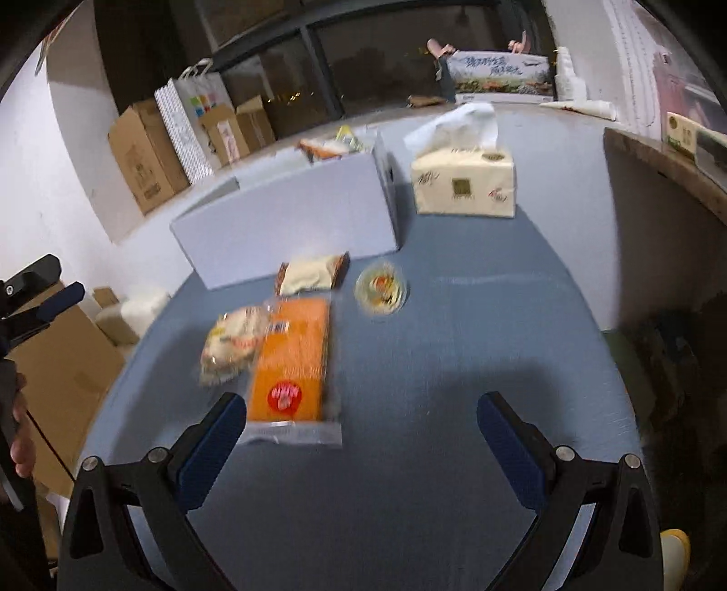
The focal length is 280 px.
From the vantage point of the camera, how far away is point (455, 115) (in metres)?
0.265

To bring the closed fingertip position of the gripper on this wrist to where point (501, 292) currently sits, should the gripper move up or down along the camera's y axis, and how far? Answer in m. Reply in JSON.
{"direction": "up", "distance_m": 0.055}

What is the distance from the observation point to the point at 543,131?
334 millimetres

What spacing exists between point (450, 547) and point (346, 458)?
86 millimetres

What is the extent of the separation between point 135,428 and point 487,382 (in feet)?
1.132

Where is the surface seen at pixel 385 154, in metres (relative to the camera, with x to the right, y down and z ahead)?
(0.042, -0.256, 0.393)

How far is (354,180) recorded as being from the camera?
0.255 meters

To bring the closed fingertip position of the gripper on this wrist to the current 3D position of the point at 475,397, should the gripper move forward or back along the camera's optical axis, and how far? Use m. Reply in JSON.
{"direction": "forward", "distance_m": 0.035}

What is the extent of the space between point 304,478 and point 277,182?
27.0cm

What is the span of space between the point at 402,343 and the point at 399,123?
390 millimetres

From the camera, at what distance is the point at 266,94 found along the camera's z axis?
0.783 m

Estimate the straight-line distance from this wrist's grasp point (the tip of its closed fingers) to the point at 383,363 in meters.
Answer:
0.078

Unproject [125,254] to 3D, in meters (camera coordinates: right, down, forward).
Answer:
(-0.796, -0.206, 0.689)

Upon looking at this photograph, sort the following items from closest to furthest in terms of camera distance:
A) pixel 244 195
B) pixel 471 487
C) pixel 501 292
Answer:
pixel 471 487
pixel 501 292
pixel 244 195

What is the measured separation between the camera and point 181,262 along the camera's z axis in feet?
2.237

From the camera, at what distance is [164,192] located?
0.718 meters

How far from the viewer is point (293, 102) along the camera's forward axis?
80.6 cm

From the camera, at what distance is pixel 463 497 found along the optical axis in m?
0.122

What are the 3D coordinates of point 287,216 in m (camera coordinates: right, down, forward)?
(-0.078, -0.109, 0.289)

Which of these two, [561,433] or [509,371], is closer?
[561,433]

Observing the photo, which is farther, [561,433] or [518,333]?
[518,333]

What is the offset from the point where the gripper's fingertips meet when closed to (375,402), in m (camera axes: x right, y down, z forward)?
(0.011, 0.023, 0.054)

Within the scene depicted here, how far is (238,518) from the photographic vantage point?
0.138 m

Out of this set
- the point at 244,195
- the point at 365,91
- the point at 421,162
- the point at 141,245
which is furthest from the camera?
the point at 365,91

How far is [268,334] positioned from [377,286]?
4.05 inches

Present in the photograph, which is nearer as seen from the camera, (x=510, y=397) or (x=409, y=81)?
(x=510, y=397)

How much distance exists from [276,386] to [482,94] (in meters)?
0.809
